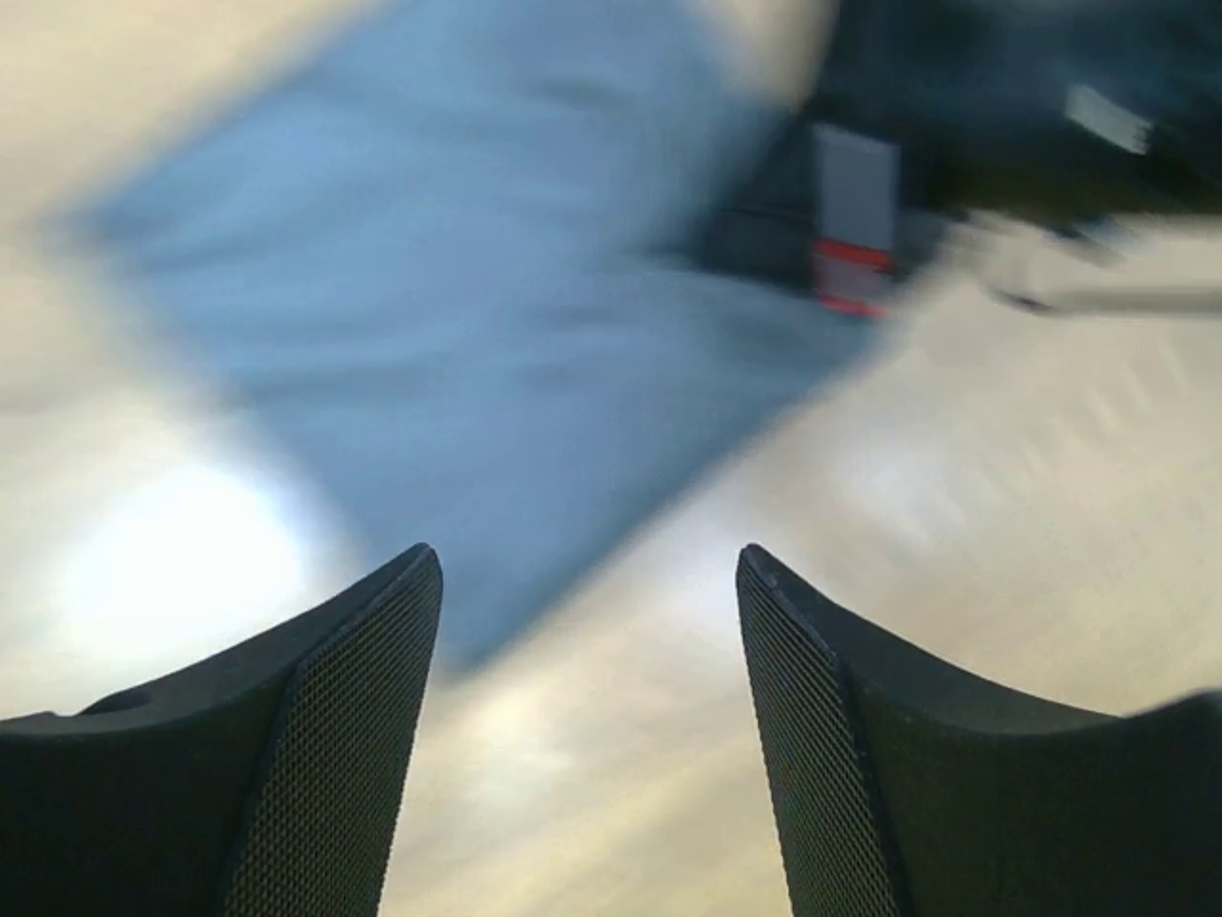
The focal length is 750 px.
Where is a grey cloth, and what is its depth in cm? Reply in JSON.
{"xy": [417, 253], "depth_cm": 28.1}
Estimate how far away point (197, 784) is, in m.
0.07
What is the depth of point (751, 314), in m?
0.30
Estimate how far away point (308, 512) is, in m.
0.28
